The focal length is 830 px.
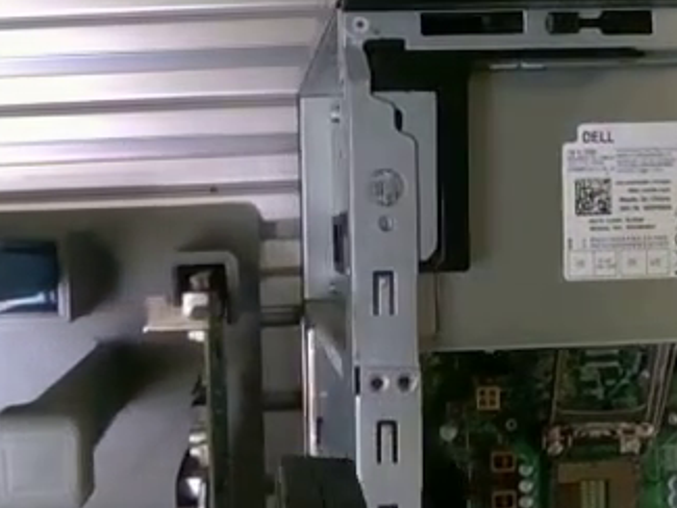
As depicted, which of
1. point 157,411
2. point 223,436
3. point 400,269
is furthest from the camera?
point 157,411

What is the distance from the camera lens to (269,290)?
0.38 m

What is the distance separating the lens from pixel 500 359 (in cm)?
37.6

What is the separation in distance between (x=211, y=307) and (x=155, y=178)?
98 millimetres

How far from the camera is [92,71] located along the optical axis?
363 mm

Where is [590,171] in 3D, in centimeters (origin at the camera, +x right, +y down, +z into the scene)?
(6.8, -2.2, 23.1)

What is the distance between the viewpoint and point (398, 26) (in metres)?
0.21

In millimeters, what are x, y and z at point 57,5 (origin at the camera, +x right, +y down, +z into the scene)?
(-127, -112, 360)

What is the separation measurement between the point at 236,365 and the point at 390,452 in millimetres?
169

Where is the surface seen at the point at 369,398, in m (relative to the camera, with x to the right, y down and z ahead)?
(0.008, 0.037, 0.211)

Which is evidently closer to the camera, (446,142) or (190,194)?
(446,142)

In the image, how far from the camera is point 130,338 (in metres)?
0.36

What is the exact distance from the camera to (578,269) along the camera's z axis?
23.2 cm

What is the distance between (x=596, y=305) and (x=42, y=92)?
0.26 meters

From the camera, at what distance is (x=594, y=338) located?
23.4cm

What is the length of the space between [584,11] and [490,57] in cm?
2.6

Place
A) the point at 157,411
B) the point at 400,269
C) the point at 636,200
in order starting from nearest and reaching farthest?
1. the point at 400,269
2. the point at 636,200
3. the point at 157,411

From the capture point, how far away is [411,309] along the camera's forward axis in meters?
0.21

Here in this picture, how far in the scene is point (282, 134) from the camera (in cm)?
37.4

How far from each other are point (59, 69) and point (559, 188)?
23.6 cm

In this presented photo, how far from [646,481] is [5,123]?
0.34 m

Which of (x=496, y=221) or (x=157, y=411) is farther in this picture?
(x=157, y=411)
